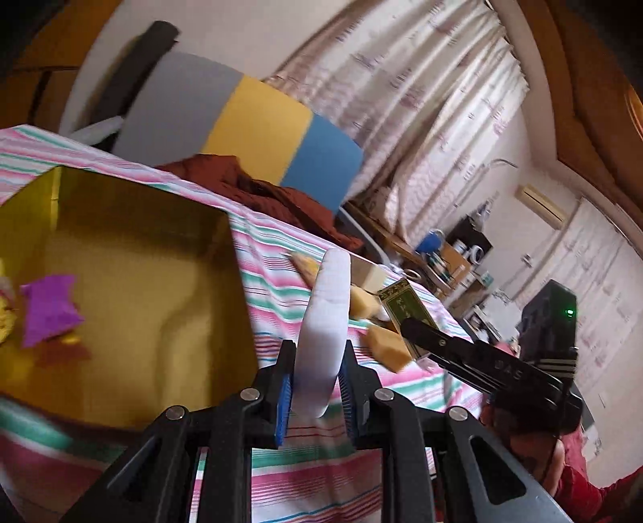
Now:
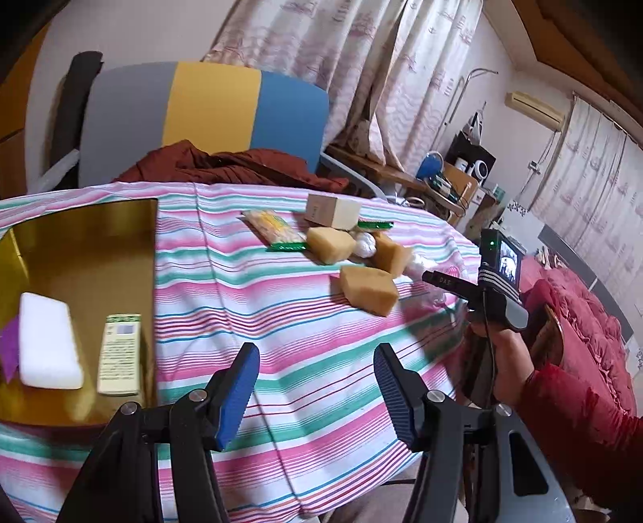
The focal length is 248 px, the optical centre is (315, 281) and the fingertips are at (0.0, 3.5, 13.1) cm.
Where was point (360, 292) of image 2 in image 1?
[386, 350]
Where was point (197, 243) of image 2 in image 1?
[253, 269]
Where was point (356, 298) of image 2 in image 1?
[380, 354]
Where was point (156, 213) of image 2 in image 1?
[227, 227]
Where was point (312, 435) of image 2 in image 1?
[345, 458]
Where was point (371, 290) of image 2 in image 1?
[394, 350]
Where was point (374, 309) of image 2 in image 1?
[390, 365]
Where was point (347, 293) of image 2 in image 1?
[374, 348]
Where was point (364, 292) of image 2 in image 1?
[388, 351]
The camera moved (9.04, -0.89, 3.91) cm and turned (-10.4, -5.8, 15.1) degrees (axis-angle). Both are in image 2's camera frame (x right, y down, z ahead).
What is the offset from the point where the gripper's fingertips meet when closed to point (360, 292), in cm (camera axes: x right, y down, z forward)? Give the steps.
In image 1: (386, 350)
Lens distortion: too large to triangulate
Estimated depth ≈ 28.5 cm
Right of the camera = (x - centre x) × depth / focal length = (360 - 315) × 28.5 / 248 = 5.2 cm
Down from the camera = (y - centre y) × depth / focal length = (292 - 281) × 28.5 / 248 = 1.3 cm
From the fingertips = (right, down, depth) - fingertips = (5.2, 1.3, 28.5) - (0.0, 3.5, 13.1) = (5.2, -2.2, 15.4) cm
Would closing now pinch that exact spot? no
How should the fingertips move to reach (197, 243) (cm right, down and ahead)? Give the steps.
In image 1: (253, 269)
Lens distortion: too large to triangulate
Estimated depth ≈ 29.2 cm
Right of the camera ≈ -15.3 cm
Down from the camera ≈ -4.8 cm
From the fingertips = (right, down, depth) - fingertips = (-15.3, -4.8, 29.2) - (0.0, 3.5, 13.1) = (-15.3, -8.3, 16.1) cm
Would closing now pinch that exact spot? no
